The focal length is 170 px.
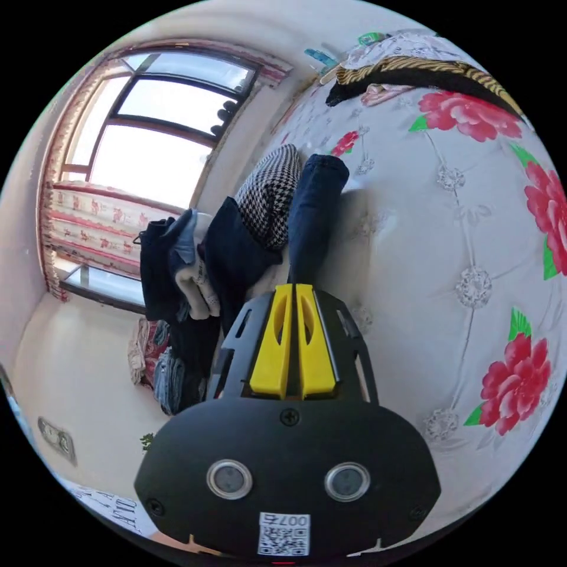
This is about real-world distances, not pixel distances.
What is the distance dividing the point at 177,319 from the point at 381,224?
0.679m

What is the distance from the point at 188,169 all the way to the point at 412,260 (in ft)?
6.375

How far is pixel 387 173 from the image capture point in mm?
163

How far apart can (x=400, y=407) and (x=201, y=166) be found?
2.015 metres

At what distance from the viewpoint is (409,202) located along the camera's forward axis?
137 mm

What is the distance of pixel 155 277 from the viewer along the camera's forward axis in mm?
395

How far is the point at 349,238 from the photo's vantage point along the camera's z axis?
204 mm

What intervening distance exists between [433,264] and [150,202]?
1834mm

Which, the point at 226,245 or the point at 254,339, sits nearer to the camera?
the point at 254,339

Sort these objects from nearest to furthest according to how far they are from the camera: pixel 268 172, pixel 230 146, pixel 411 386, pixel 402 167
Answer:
pixel 411 386 → pixel 402 167 → pixel 268 172 → pixel 230 146

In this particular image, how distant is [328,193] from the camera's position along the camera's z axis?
17.2 centimetres

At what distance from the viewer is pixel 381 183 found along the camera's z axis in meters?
0.171

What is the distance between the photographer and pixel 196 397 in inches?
28.08

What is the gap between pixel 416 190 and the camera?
0.129 metres

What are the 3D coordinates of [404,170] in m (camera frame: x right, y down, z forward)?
(0.148, -0.145, 0.141)

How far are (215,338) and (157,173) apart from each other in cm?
173.7

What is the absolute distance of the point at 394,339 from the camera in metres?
0.130

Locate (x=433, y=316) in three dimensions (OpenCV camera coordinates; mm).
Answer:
(125, 23, 105)

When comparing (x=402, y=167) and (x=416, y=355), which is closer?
(x=416, y=355)

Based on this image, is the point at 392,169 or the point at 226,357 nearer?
the point at 226,357

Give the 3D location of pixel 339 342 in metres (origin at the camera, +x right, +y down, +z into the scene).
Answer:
(0.026, 0.026, 0.075)

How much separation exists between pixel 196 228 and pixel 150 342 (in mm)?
1372

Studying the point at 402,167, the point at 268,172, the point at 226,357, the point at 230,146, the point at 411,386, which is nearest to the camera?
the point at 226,357
